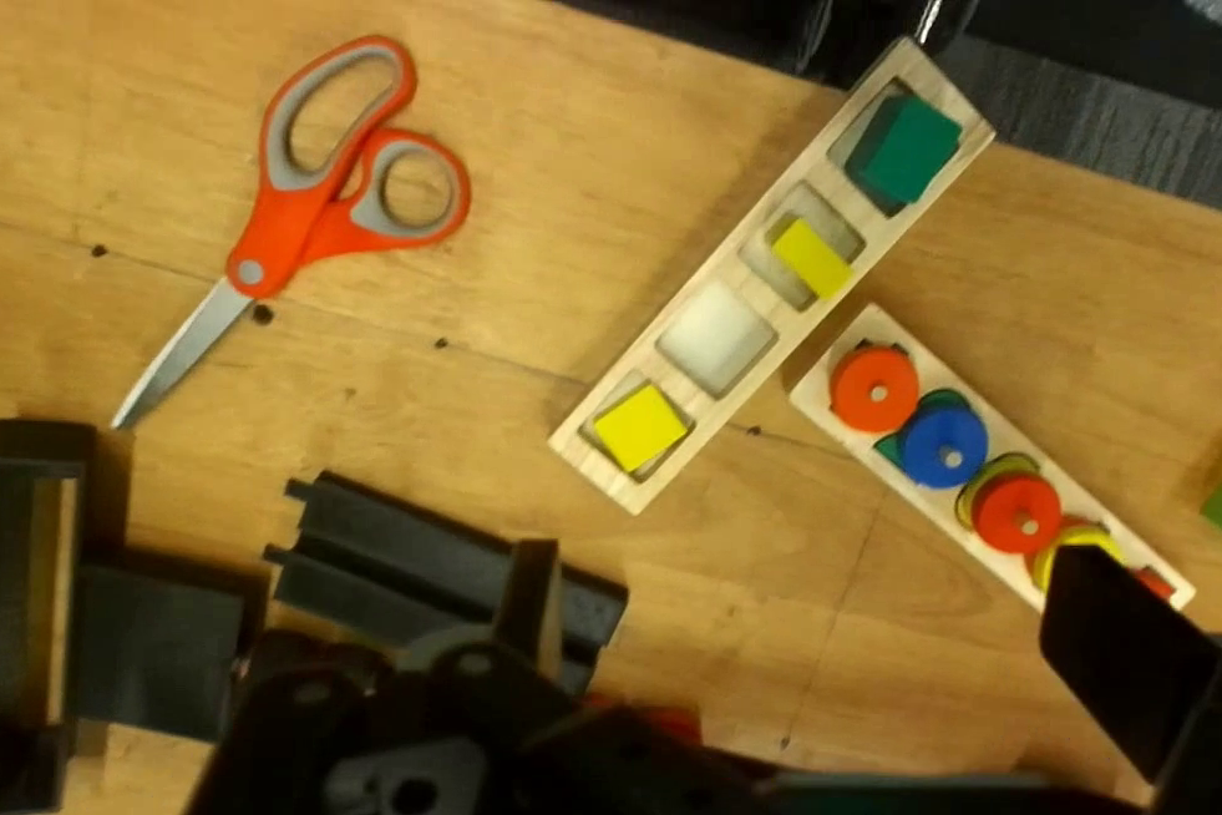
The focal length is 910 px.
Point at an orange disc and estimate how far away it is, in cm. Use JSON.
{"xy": [876, 389], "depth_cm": 38.2}
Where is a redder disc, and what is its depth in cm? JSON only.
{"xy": [1017, 511], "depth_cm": 39.6}
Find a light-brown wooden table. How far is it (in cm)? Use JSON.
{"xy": [731, 623], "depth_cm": 44.5}
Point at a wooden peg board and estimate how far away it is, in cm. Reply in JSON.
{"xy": [943, 505], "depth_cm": 41.1}
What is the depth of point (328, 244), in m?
0.38
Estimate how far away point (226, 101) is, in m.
0.37
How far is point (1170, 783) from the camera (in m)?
0.09
